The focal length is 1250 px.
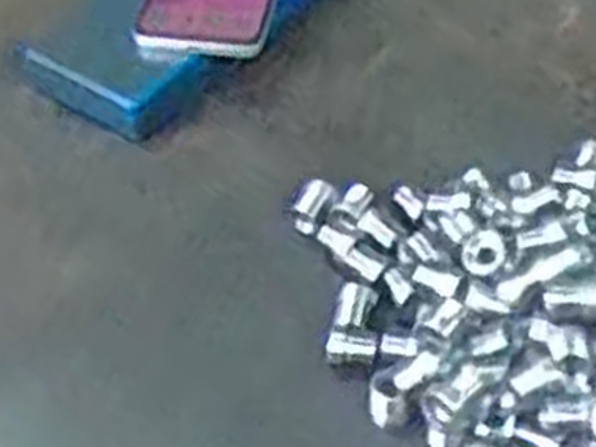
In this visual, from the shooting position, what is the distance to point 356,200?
0.665 metres

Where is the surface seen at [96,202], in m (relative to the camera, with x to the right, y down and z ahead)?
(-0.110, -0.011, 0.696)

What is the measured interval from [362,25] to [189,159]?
14.8 cm

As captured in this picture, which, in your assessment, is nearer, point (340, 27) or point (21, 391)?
point (21, 391)

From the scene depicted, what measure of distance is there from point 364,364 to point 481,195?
107 millimetres

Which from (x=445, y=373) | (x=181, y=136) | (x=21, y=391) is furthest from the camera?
(x=181, y=136)

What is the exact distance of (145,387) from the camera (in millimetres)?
612

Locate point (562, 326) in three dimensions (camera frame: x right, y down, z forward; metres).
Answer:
(0.119, 0.046, 0.558)

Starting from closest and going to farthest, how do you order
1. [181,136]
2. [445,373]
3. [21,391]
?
[445,373] < [21,391] < [181,136]

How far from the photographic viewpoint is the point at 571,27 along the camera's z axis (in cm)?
78.1

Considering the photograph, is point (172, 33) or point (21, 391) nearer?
point (21, 391)

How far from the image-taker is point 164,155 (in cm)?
71.1

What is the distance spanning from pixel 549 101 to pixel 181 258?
24.7 cm

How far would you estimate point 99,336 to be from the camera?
2.079 ft

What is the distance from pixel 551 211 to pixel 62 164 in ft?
0.910

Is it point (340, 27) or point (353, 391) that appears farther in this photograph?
point (340, 27)

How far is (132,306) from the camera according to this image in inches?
25.43

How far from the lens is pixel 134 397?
0.609 metres

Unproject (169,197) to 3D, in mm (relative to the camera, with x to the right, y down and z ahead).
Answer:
(-70, -14, 691)

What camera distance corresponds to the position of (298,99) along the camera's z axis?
737 millimetres

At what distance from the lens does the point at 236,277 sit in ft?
2.124

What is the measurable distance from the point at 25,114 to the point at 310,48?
0.172m

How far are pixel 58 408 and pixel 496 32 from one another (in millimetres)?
355
